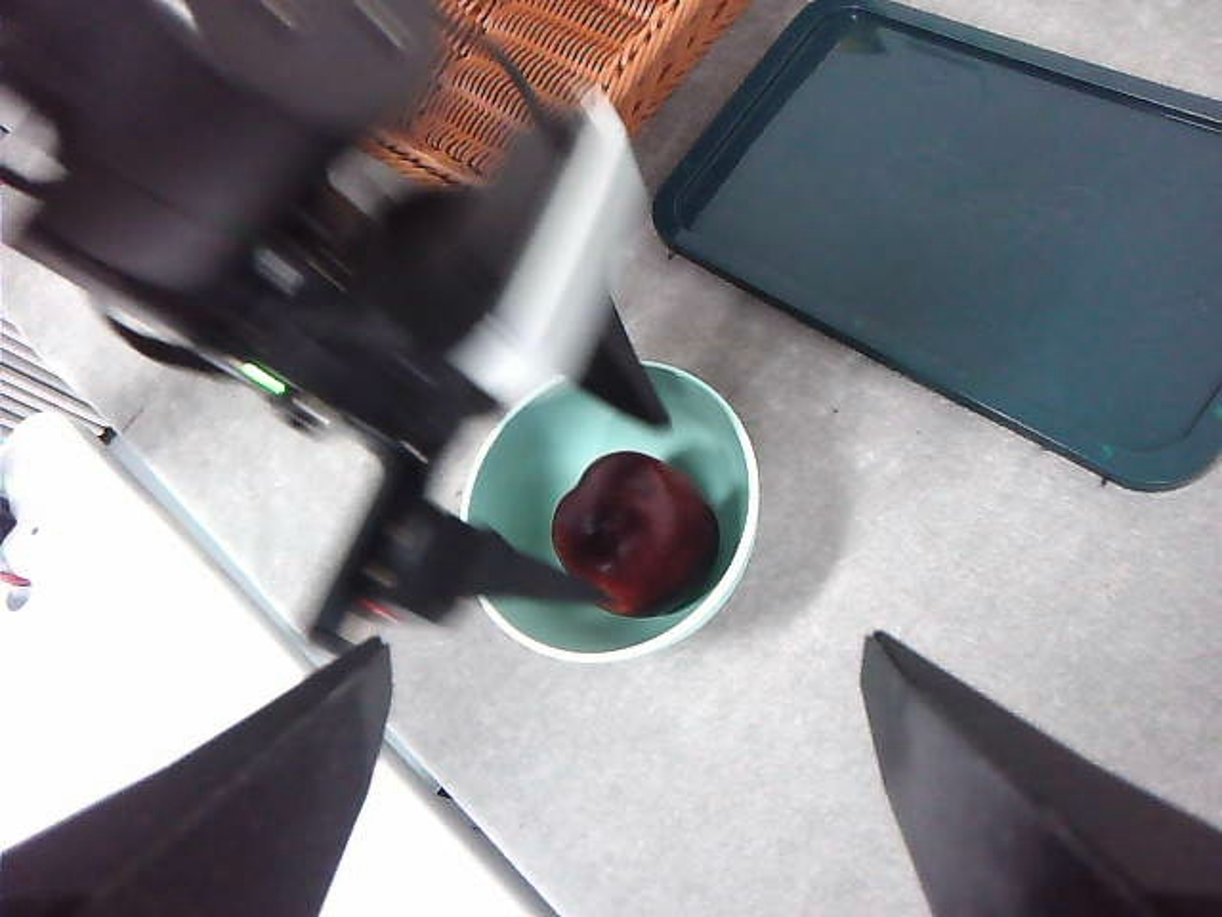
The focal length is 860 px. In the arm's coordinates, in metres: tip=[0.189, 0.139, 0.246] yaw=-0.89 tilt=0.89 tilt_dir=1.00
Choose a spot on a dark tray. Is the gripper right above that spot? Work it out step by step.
Dark tray: pixel (986, 209)
Going straight down, the gripper lands at: (846, 797)
Offset right in the picture ≈ 0.087 m
Offset up in the picture ≈ 0.236 m
Picture right, in the arm's axes = (cos(yaw), sin(yaw)) = (cos(-0.89), sin(-0.89)) = (0.629, -0.777)
Picture up, in the arm's axes = (-sin(yaw), cos(yaw)) = (0.777, 0.629)
Move = offset right × picture right + offset up × picture up = 0.087 × (0.629, -0.777) + 0.236 × (0.777, 0.629) = (0.238, 0.081) m
New position = tip + move = (0.189, 0.139) + (0.238, 0.081) = (0.427, 0.220) m
Length of the move = √(0.238² + 0.081²) = 0.251 m
Lined up (within 0.02 m)? 0.251 ≥ 0.02, so no
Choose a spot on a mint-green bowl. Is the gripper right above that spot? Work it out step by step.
Mint-green bowl: pixel (531, 459)
Going straight down, the gripper lands at: (846, 797)
Offset right in the picture ≈ -0.112 m
Offset up in the picture ≈ 0.135 m
Picture right, in the arm's axes = (cos(yaw), sin(yaw)) = (cos(-0.89), sin(-0.89)) = (0.629, -0.777)
Picture up, in the arm's axes = (-sin(yaw), cos(yaw)) = (0.777, 0.629)
Move = offset right × picture right + offset up × picture up = -0.112 × (0.629, -0.777) + 0.135 × (0.777, 0.629) = (0.034, 0.172) m
New position = tip + move = (0.189, 0.139) + (0.034, 0.172) = (0.223, 0.311) m
Length of the move = √(0.034² + 0.172²) = 0.175 m
Lined up (within 0.02 m)? 0.175 ≥ 0.02, so no
